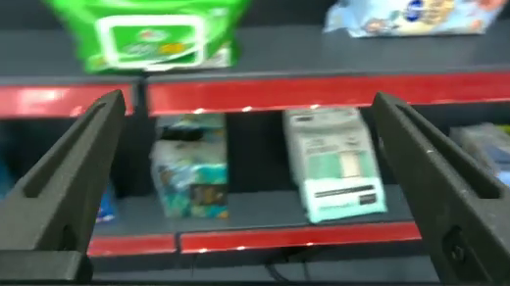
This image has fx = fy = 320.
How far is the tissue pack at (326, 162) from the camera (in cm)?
74.0
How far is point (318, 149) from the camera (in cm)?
74.1
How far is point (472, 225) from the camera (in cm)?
7.5
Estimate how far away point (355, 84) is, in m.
0.41
